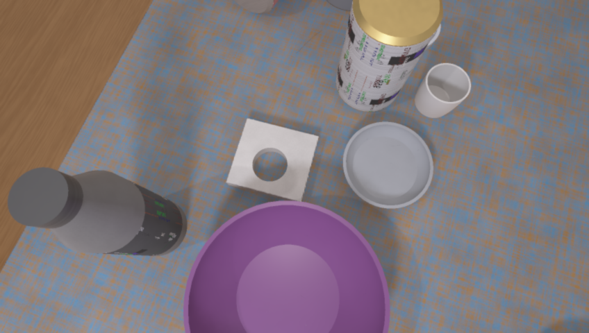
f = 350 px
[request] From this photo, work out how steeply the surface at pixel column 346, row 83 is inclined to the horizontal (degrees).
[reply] Approximately 90°.
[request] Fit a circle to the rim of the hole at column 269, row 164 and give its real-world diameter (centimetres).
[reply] Approximately 3 cm.
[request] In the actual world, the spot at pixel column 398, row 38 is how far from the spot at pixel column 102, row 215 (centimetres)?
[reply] Approximately 22 cm.
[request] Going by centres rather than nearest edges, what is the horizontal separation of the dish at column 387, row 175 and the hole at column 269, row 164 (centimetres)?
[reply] Approximately 11 cm.
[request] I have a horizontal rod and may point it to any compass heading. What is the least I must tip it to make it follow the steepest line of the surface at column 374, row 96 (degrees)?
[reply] Approximately 90°.
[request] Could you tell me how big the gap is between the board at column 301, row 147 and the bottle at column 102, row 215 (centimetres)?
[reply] Approximately 5 cm.
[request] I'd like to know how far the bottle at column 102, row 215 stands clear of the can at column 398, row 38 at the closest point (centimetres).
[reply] Approximately 19 cm.
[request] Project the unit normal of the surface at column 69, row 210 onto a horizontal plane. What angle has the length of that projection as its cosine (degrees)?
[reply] Approximately 0°.
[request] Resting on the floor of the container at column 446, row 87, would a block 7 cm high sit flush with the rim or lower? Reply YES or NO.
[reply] NO.
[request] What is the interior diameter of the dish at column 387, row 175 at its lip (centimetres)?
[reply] Approximately 8 cm.
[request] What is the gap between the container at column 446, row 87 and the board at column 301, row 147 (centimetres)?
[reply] Approximately 11 cm.
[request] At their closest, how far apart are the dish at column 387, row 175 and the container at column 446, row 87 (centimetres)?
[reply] Approximately 3 cm.
